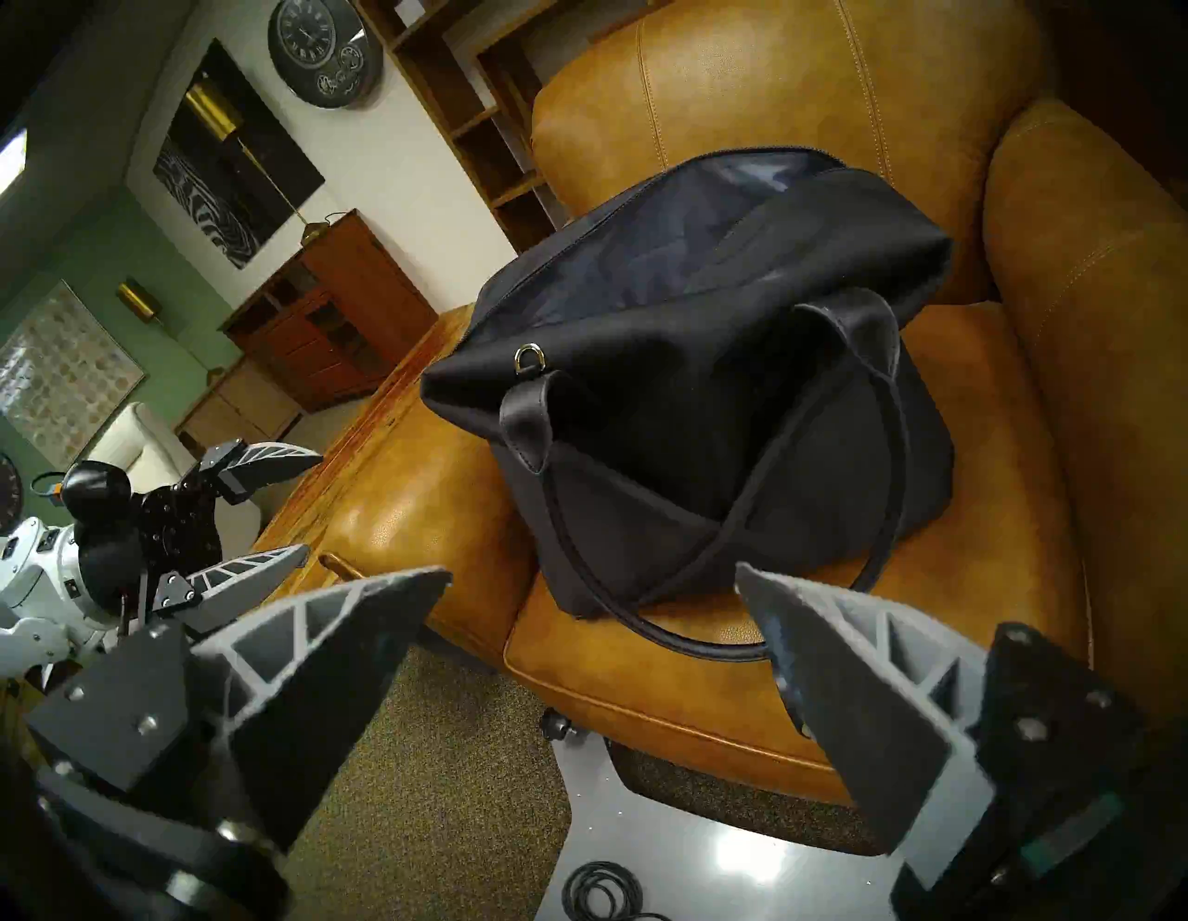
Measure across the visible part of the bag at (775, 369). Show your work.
Real size ≈ 38.0 cm
Edges: (532, 529), (949, 255)
Size in the image = sqrt((949 - 532)^2 + (529 - 255)^2) = 499 px
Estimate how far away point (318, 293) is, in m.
2.288
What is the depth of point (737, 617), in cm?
38.2
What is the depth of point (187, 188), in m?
2.507
